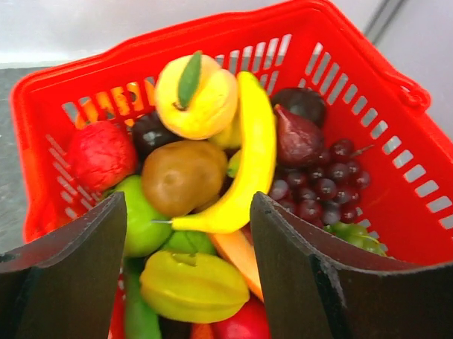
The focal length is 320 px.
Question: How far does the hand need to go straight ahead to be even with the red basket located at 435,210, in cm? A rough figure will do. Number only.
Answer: 6

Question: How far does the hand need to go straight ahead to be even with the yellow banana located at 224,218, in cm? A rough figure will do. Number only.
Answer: 6

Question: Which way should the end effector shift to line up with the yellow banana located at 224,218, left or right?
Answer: right

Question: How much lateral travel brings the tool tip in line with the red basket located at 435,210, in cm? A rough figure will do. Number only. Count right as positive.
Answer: 22

